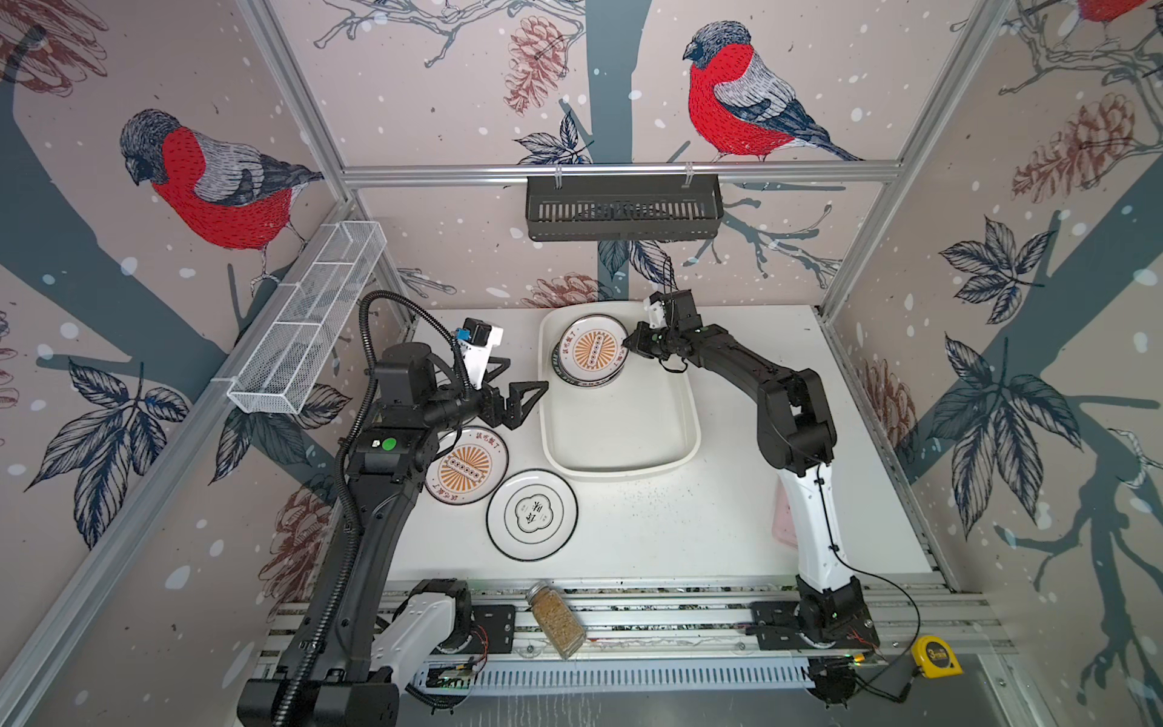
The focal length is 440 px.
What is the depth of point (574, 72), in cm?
82.9
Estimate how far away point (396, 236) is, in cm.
107.4
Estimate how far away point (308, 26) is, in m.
0.754
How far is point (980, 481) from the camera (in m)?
0.768
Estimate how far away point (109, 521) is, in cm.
51.3
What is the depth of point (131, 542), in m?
0.502
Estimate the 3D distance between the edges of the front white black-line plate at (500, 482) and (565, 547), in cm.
18.2
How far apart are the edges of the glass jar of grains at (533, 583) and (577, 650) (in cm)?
12.3
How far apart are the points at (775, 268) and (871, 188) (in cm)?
27.3
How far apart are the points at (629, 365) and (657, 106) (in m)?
0.574
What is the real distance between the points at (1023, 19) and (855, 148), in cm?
27.9
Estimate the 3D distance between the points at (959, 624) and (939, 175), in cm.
85.0
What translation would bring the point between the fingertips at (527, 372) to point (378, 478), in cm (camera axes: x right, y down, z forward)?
-12.6, 10.4, -22.7
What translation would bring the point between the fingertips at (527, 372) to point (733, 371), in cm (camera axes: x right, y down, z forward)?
33.1, -0.1, 1.0
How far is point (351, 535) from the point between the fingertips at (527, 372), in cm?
33.2
